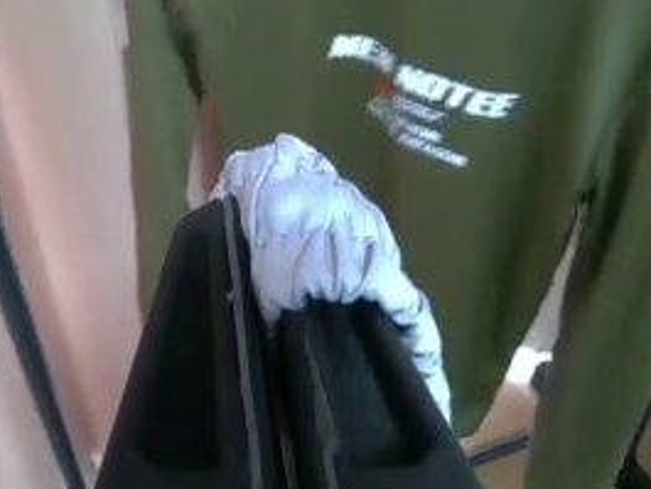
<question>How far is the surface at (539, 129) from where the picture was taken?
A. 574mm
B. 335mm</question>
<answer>A</answer>
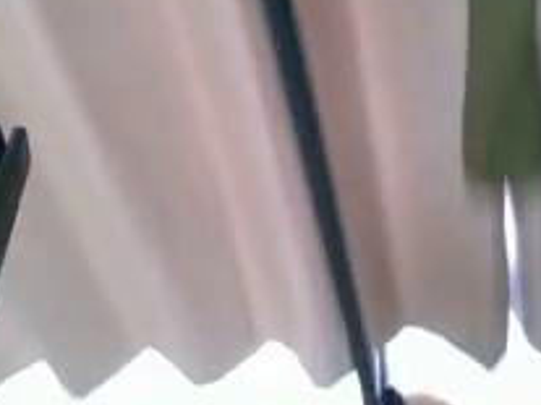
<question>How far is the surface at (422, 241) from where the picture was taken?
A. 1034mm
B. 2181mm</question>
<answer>A</answer>
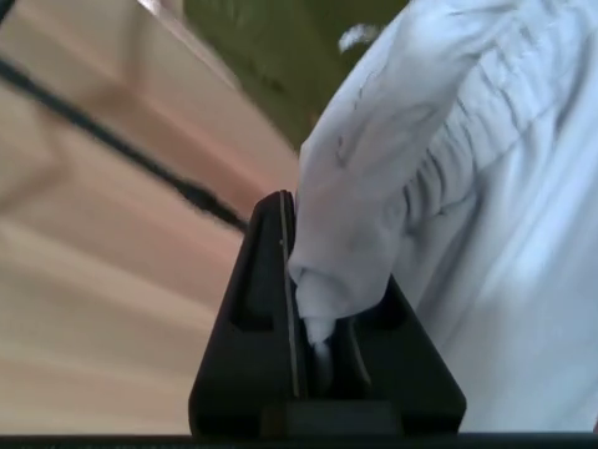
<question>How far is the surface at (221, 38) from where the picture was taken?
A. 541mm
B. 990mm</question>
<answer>A</answer>
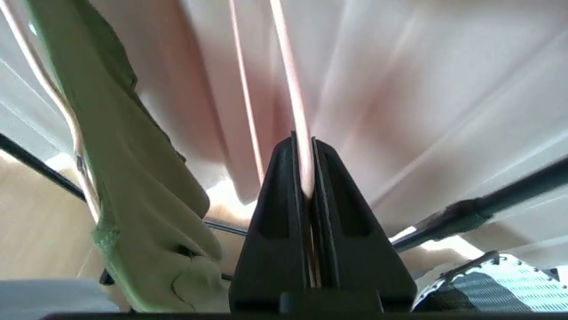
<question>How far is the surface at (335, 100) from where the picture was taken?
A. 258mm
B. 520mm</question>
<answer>B</answer>
